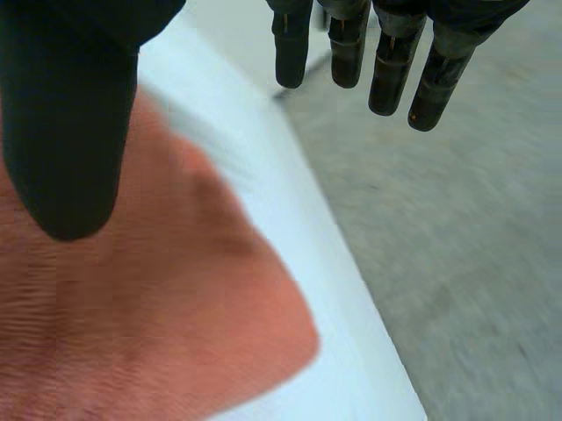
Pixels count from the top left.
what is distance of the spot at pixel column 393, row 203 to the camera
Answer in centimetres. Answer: Approximately 65.3 cm.
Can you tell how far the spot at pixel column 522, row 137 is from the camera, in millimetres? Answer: Approximately 564 mm.
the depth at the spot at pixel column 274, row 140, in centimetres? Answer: Approximately 66.5 cm.
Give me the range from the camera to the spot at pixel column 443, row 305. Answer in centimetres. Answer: Approximately 56.2 cm.
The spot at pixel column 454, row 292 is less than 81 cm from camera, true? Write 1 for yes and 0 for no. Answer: 1
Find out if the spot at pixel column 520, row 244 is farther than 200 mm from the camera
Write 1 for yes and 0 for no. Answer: 1
